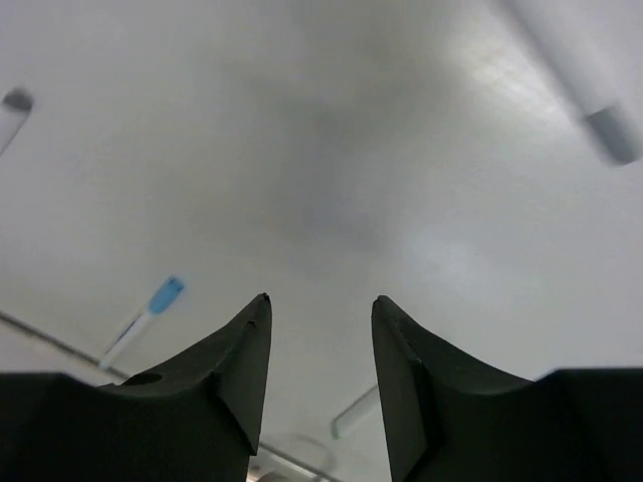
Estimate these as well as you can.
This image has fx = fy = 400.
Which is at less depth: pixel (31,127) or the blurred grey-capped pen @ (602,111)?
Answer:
The blurred grey-capped pen @ (602,111)
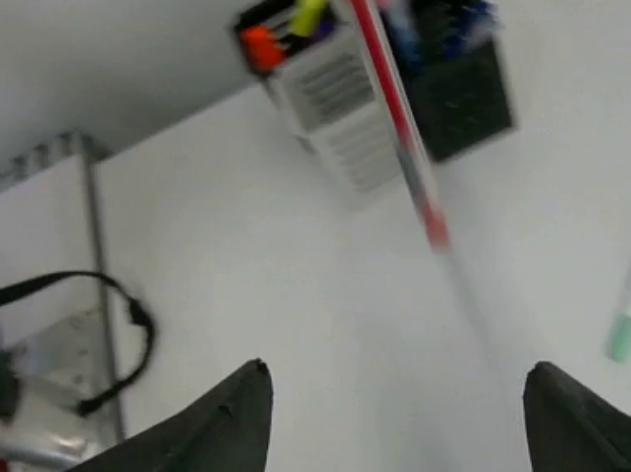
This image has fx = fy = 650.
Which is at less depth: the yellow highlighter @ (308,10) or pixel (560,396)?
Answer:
Pixel (560,396)
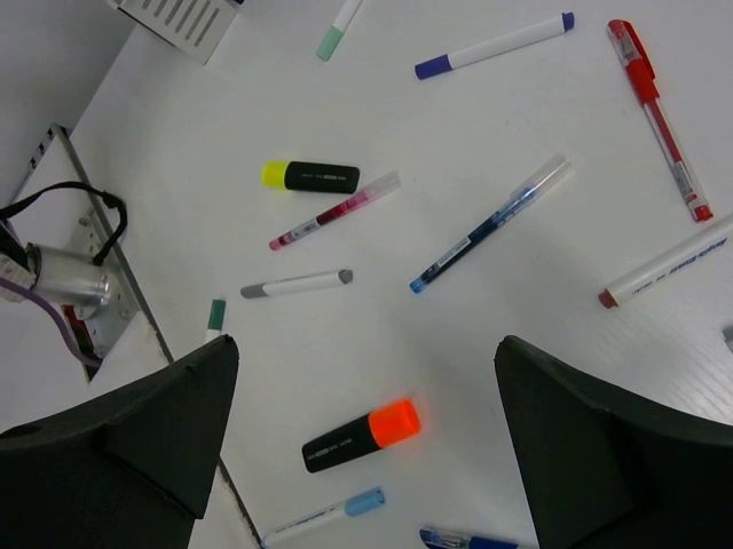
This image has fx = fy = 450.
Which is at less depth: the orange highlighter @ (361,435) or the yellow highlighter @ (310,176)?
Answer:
The orange highlighter
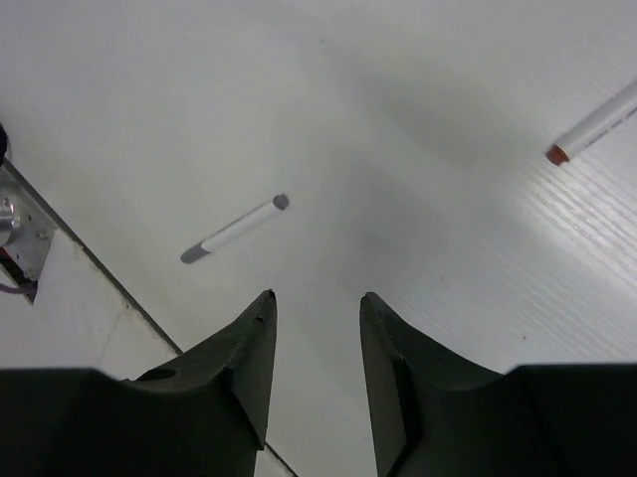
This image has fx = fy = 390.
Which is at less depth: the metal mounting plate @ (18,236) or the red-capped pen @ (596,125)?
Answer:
The red-capped pen
